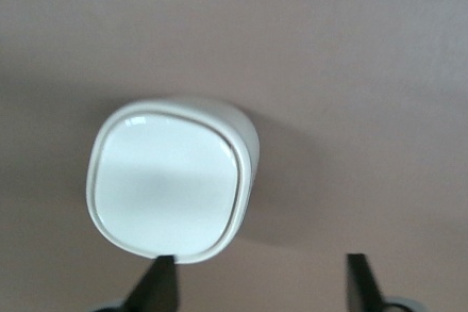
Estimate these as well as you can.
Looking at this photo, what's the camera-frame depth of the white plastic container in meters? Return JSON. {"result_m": 0.325}
